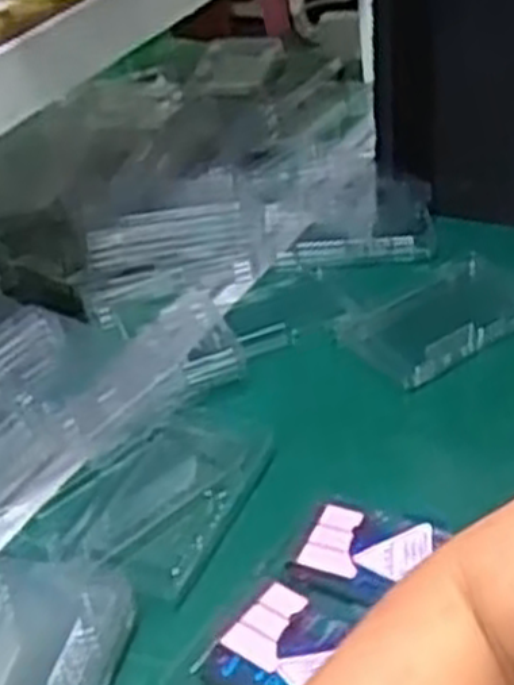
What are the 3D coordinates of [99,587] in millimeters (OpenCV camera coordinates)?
(-75, 117, 515)

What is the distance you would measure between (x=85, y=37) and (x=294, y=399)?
9.30 inches

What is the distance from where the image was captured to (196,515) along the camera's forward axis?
0.569 metres

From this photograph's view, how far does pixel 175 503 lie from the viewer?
0.581 meters

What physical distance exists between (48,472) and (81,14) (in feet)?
0.831

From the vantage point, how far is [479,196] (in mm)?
818

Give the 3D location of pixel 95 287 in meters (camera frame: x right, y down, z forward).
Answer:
(-0.108, -0.036, 0.746)

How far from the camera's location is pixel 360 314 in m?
0.723

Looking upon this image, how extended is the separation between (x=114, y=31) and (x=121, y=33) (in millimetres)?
11

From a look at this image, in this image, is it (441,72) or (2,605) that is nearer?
(2,605)

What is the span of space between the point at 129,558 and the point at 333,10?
0.684 meters

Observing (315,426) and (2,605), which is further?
(315,426)

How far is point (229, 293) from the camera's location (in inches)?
30.03

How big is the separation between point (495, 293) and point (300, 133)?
0.861 feet

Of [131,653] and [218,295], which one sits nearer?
[131,653]

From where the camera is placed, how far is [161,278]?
2.459ft

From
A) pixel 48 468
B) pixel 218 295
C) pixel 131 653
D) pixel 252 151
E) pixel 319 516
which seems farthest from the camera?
pixel 252 151

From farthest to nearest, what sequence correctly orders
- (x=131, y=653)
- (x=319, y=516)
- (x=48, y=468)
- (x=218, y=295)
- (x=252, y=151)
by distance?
(x=252, y=151), (x=218, y=295), (x=48, y=468), (x=319, y=516), (x=131, y=653)

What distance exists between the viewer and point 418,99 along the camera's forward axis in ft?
2.562

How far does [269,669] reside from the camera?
0.484 meters

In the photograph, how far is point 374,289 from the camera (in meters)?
0.745

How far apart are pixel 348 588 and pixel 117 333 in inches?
10.28

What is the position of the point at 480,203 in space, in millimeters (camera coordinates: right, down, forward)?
(172, -106, 822)
